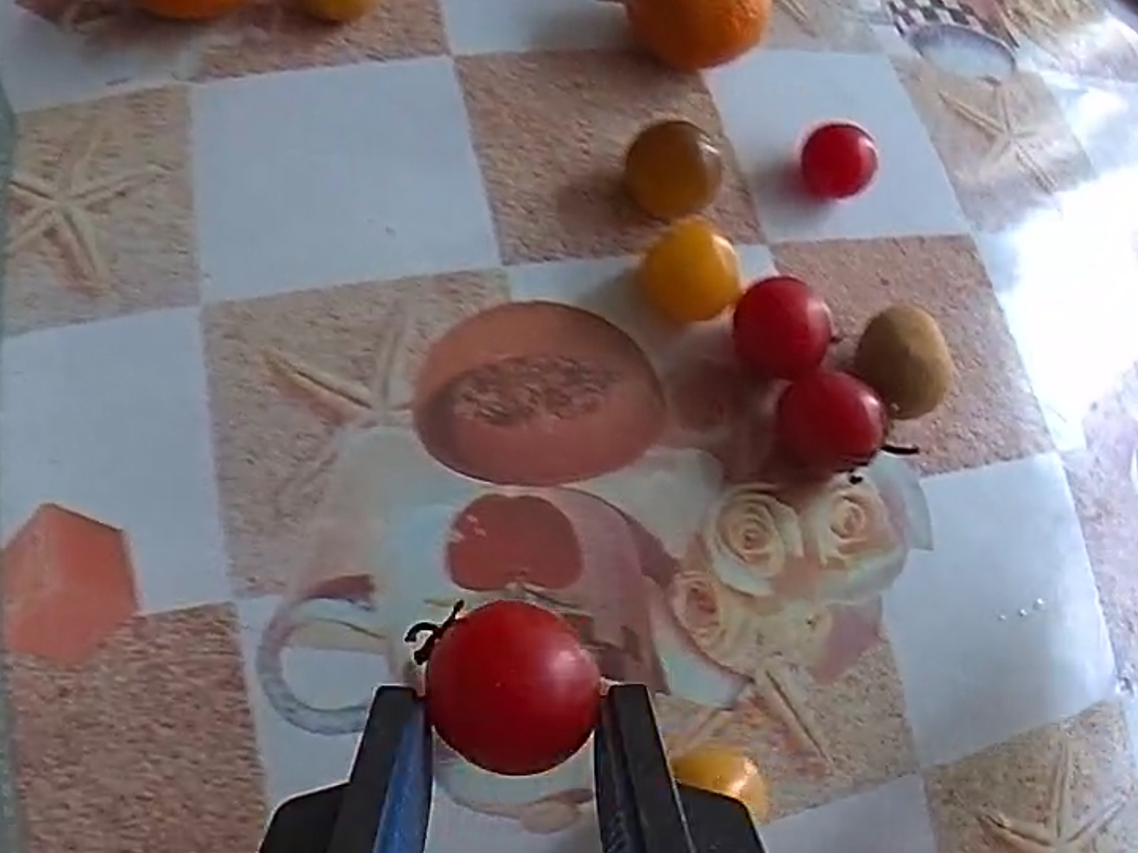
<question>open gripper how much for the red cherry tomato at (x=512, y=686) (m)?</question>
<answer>~0.022 m</answer>
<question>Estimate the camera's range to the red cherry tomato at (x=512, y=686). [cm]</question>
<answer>~11.3 cm</answer>
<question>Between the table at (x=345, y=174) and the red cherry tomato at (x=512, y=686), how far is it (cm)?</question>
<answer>~14.0 cm</answer>
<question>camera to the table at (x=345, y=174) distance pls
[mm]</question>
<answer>~212 mm</answer>
